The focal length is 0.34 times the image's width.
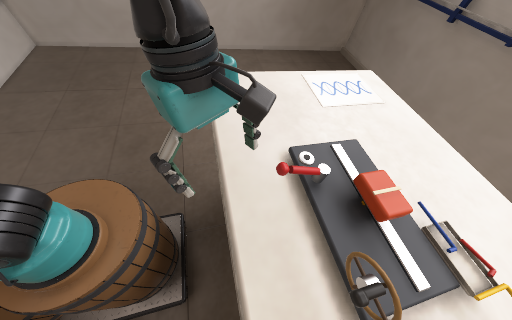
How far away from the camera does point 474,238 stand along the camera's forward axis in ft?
1.851

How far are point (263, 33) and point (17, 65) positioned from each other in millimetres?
2925

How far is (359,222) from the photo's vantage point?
507mm

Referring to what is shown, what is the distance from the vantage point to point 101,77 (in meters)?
2.079

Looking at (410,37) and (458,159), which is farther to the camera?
(410,37)

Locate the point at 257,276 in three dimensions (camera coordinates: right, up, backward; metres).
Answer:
(0.004, -0.274, -0.437)

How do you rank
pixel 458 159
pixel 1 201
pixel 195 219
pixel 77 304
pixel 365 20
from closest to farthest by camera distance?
pixel 1 201
pixel 77 304
pixel 458 159
pixel 195 219
pixel 365 20

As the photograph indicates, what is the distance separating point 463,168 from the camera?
2.412 ft

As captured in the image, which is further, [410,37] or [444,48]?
[410,37]

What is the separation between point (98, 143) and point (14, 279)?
1522 mm

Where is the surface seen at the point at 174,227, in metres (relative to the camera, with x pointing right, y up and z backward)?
(-0.491, -0.407, -1.120)

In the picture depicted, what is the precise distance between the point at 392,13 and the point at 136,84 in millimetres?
3310

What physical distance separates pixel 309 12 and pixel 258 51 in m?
0.885

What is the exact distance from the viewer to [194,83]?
0.519 ft

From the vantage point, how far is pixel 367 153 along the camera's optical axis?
0.717 m

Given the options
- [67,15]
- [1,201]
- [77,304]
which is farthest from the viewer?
[67,15]

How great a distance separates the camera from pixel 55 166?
4.641 ft

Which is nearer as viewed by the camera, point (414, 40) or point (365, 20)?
point (414, 40)

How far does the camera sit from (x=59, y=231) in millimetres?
415

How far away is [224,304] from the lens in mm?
1065

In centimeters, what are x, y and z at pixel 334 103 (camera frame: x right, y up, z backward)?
(36.9, 26.6, -87.5)

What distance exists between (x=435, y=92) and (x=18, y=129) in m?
4.070

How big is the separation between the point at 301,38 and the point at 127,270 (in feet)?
11.468
